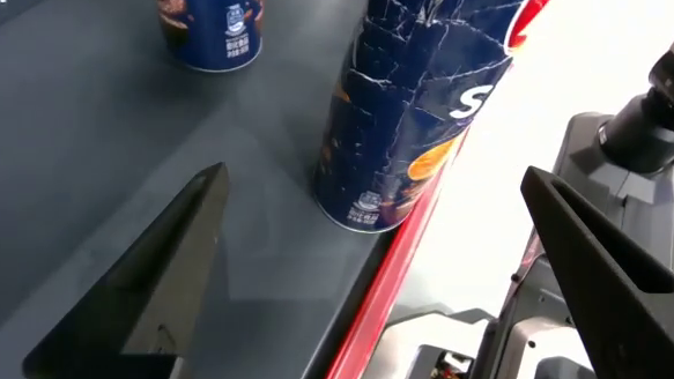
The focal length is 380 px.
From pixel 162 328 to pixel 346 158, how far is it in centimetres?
11.0

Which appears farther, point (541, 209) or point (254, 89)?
point (254, 89)

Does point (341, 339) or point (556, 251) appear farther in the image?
point (341, 339)

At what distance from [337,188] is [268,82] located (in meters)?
0.114

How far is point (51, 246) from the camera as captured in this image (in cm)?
19.7

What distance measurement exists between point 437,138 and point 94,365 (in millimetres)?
121

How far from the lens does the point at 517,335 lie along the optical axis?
38.3 cm

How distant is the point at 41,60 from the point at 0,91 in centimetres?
3.1

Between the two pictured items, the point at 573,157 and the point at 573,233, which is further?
the point at 573,157

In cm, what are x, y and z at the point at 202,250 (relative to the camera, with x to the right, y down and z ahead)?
(-3.6, 1.6, 10.3)

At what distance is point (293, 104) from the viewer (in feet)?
0.865

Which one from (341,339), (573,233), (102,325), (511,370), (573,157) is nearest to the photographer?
(102,325)

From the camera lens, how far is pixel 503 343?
15.19 inches

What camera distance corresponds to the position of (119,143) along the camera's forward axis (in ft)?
0.756

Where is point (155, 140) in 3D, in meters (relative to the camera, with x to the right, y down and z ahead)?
(-0.110, -0.030, 0.235)

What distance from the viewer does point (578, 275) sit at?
98mm

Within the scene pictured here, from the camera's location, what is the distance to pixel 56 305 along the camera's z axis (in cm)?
18.4

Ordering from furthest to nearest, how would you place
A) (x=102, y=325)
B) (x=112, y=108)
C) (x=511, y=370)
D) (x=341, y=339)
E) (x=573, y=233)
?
(x=511, y=370)
(x=112, y=108)
(x=341, y=339)
(x=573, y=233)
(x=102, y=325)

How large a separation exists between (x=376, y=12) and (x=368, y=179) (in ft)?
0.259

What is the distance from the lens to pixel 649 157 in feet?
1.418

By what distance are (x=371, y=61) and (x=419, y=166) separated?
0.055 m

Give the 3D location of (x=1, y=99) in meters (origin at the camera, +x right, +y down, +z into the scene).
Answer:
(-0.200, -0.054, 0.234)

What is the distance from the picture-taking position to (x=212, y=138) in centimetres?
24.2
